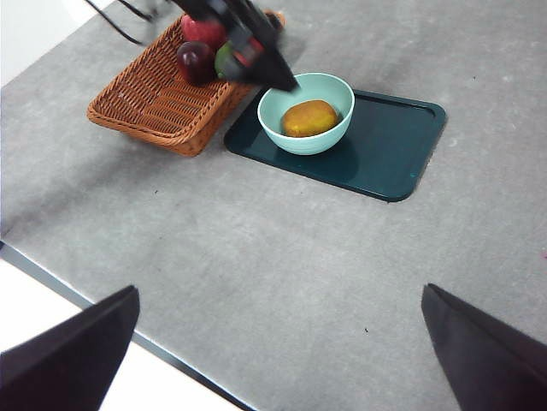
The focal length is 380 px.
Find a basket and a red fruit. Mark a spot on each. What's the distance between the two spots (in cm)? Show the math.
Basket: at (147, 103), depth: about 61.2 cm
Red fruit: at (194, 55), depth: about 57.1 cm
Difference across the image: about 10.3 cm
Depth difference = 61.2 - 57.1 = 4.1 cm
Straight-line distance = sqrt(difference across the image^2 + depth difference^2) = sqrt(10.3^2 + 4.1^2) = 11.1 cm
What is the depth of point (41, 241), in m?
0.501
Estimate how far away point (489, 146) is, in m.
0.458
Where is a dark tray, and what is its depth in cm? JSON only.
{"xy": [380, 157], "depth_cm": 47.5}
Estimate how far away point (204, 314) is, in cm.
40.1
